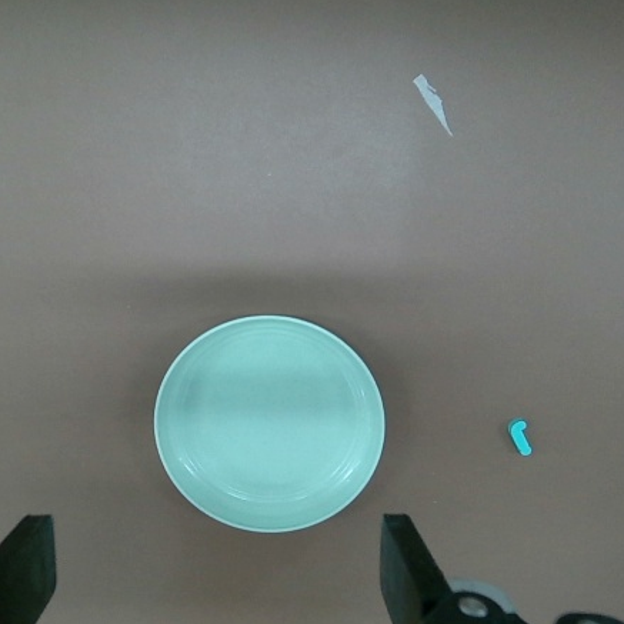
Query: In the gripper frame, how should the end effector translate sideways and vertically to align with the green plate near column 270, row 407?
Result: right 0.02 meters, down 0.05 meters
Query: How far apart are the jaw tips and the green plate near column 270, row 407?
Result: 0.33 meters
